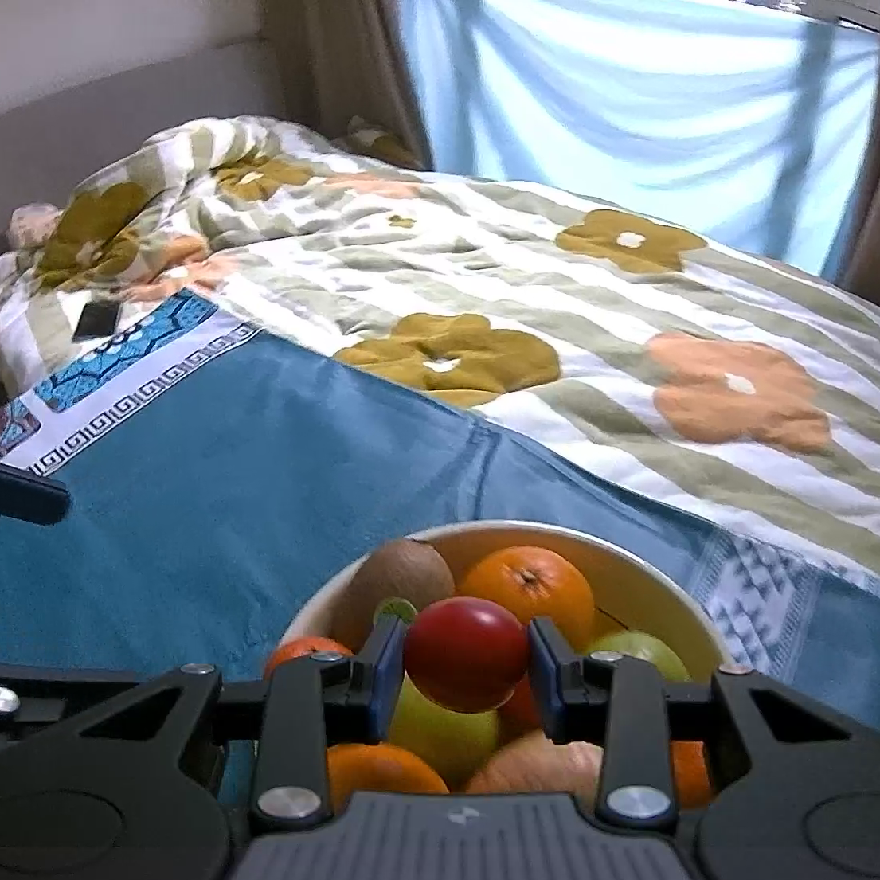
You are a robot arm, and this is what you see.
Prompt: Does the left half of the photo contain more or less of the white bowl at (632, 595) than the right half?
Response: less

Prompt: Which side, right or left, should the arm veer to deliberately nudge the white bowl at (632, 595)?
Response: right

